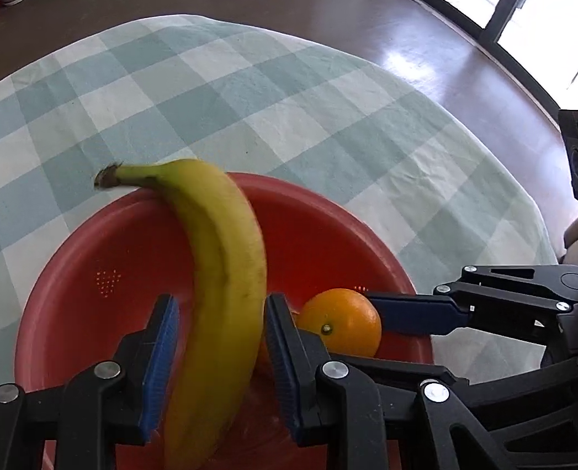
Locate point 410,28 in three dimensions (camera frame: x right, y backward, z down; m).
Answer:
(0.666, -1.418, -1.003)

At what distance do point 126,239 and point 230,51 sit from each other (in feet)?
0.780

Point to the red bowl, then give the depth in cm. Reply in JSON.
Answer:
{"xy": [77, 306], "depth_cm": 14.0}

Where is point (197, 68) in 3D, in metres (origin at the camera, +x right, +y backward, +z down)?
(-0.080, -0.282, -0.156)

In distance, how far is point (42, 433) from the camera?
5.5 centimetres

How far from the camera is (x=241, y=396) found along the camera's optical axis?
0.132 metres

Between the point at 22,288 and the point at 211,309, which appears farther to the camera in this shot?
the point at 22,288

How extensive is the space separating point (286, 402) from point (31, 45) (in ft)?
4.697

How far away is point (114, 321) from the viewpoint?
166 mm

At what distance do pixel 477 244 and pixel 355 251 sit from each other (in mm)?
158

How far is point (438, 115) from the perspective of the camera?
1.098 ft

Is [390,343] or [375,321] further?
[390,343]

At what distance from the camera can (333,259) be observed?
18.5 centimetres

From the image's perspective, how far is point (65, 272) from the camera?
5.24 inches

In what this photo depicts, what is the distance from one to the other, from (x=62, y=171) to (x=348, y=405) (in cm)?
24.3

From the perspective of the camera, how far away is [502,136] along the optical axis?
3.980 feet

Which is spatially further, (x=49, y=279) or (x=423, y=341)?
(x=423, y=341)

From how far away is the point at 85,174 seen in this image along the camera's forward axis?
0.698 ft
